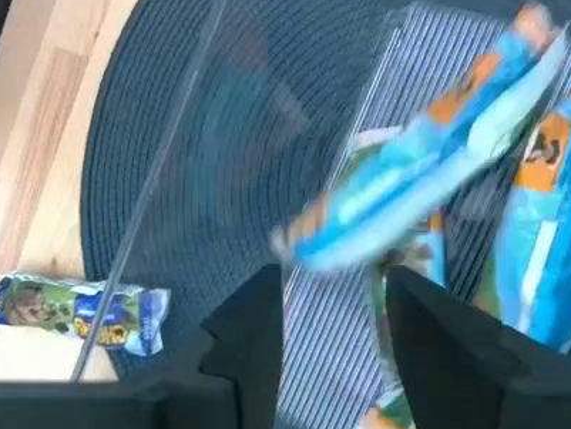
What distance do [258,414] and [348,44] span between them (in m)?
0.184

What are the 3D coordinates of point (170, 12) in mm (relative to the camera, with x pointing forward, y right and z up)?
(264, -66, 116)

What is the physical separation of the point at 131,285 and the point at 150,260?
21 mm

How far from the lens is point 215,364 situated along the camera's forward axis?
0.204 feet

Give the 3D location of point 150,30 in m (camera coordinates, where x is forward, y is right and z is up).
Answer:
(0.269, -0.079, 0.107)

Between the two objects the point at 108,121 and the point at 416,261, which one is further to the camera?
the point at 108,121

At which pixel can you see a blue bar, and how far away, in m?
(433,163), 0.168 m

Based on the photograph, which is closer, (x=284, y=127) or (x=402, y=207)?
(x=402, y=207)

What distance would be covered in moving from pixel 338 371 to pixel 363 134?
0.358 ft

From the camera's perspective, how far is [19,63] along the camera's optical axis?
0.317 meters

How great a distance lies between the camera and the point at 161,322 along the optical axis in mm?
235

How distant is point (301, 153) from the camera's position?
0.225m

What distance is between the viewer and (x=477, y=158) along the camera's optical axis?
16.7 cm

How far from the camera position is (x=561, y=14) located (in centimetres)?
18.3

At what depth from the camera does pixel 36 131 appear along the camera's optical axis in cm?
30.5

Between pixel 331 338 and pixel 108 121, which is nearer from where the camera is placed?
pixel 331 338

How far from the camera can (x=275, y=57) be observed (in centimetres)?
23.5

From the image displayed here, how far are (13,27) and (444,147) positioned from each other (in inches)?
12.30
